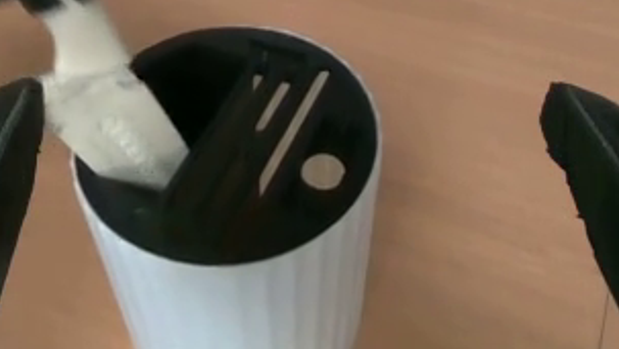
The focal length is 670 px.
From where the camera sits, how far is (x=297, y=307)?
1.110 feet

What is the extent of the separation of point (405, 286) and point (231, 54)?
251 millimetres

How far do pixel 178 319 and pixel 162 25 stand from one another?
42.3cm

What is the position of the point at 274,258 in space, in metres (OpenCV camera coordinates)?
(-0.016, 0.037, 0.297)

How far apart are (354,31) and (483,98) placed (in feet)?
0.48

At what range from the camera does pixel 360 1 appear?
2.289 ft

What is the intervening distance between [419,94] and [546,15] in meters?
0.17

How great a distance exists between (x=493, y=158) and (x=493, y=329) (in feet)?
0.50

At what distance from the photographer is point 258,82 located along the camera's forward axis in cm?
32.3

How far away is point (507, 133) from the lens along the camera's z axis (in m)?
0.58

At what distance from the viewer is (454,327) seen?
48.0cm

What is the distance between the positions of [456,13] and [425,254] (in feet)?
0.93

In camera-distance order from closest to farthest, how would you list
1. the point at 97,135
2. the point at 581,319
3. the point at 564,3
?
the point at 97,135 → the point at 581,319 → the point at 564,3

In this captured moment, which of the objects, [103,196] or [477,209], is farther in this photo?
[477,209]

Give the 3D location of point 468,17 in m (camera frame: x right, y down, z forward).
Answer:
(0.159, -0.160, 0.675)

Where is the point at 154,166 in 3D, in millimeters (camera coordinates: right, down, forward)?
(-74, -4, 310)

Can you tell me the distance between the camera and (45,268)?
50.4 centimetres

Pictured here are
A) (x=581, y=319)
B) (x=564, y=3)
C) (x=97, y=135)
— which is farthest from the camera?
(x=564, y=3)

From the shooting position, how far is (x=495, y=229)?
527 millimetres

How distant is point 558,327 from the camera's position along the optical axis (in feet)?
1.58

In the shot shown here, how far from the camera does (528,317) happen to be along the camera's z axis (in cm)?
48.5

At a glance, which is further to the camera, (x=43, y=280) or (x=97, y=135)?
(x=43, y=280)

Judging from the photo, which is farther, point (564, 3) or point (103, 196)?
point (564, 3)
